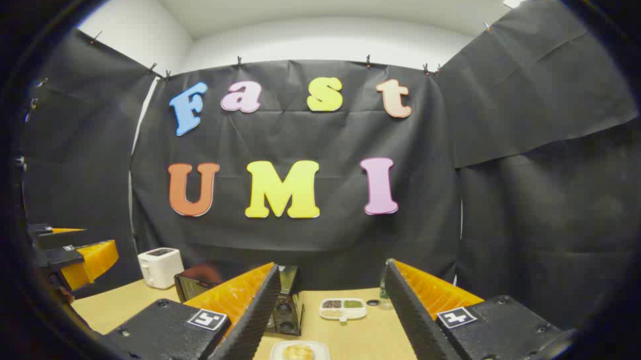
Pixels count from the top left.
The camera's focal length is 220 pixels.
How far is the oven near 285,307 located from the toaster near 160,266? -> approx. 60 centimetres
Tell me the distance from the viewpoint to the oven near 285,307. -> approx. 42 centimetres
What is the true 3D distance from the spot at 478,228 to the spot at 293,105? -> approx. 111 centimetres
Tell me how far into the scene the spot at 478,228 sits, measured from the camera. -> approx. 73 centimetres
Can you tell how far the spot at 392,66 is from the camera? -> approx. 109 centimetres
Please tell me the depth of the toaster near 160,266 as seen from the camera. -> approx. 61 centimetres
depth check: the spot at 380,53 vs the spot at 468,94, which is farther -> the spot at 380,53
